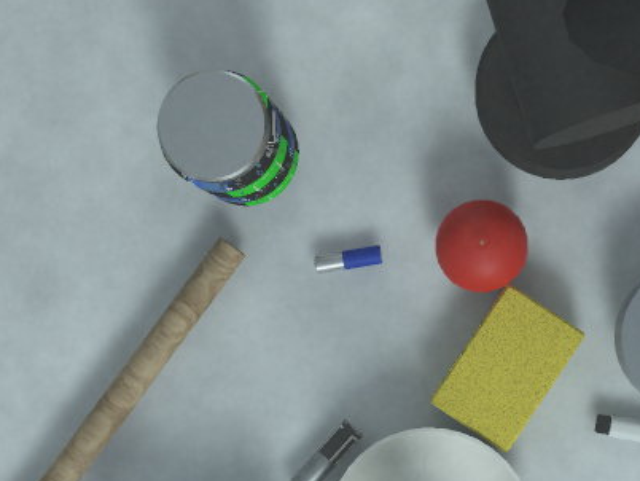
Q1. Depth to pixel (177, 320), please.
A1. 104.1 cm

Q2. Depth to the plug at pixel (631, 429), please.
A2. 101.1 cm

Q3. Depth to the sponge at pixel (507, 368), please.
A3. 100.3 cm

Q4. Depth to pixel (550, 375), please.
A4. 100.0 cm

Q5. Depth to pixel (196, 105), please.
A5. 92.0 cm

